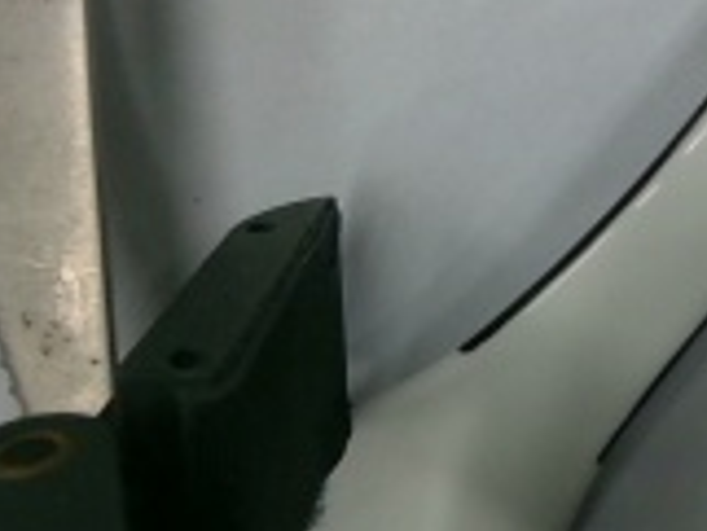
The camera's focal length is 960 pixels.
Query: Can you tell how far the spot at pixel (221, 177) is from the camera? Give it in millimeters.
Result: Around 113 mm.
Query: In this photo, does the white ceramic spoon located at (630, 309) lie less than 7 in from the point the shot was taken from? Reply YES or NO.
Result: YES.
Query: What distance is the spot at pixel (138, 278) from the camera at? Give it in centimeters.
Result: Around 11.8 cm.
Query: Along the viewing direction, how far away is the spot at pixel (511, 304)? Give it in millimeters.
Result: Around 102 mm.
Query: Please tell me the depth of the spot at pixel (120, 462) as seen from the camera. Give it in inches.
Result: Around 2.7 in.
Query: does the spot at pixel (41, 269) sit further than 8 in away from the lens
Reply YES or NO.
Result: NO.
